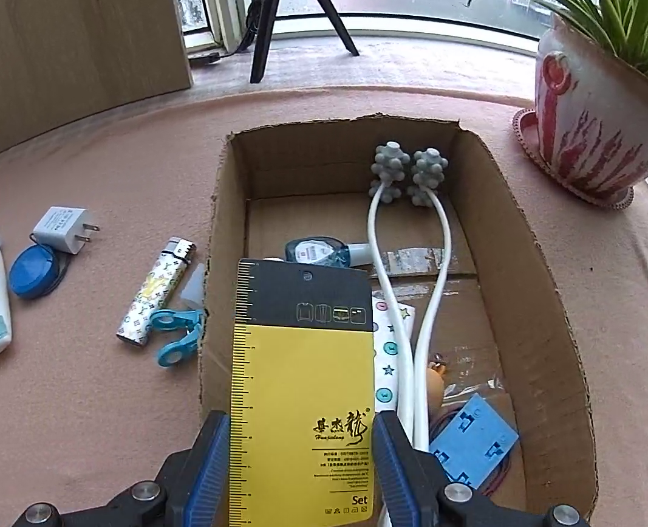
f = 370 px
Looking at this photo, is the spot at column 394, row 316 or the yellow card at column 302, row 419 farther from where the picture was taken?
the spot at column 394, row 316
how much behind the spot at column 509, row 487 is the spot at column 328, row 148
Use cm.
9.1cm
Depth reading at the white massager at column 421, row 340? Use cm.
17.9cm
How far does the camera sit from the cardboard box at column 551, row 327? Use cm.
16.6cm
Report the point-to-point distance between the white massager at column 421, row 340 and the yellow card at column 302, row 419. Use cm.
8.6cm
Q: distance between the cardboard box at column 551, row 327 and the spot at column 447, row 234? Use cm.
8.8cm
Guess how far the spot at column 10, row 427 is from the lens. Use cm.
18.0cm
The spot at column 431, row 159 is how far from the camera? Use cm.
23.8cm
